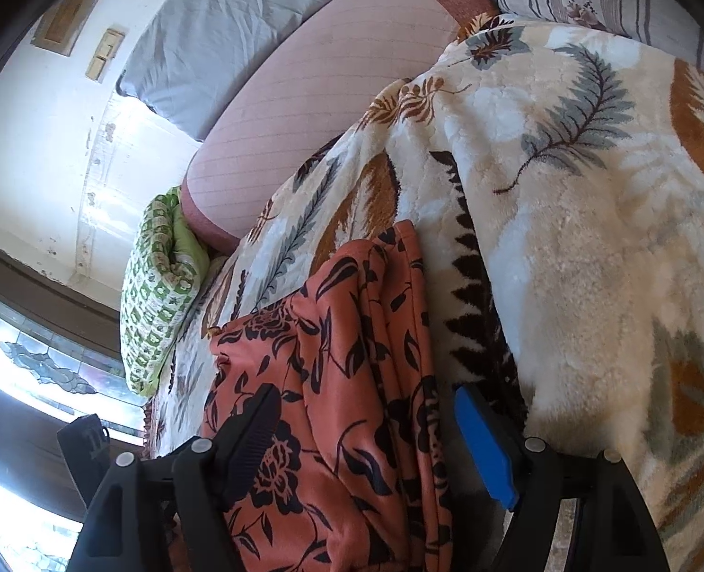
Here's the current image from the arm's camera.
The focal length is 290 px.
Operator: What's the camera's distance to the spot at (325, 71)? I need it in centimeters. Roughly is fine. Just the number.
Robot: 39
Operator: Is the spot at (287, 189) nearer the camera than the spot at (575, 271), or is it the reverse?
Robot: spot at (575, 271)
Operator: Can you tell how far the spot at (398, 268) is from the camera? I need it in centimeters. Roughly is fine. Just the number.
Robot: 19
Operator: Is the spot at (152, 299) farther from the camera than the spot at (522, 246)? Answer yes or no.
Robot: Yes
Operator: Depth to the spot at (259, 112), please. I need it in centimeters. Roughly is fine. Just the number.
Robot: 45
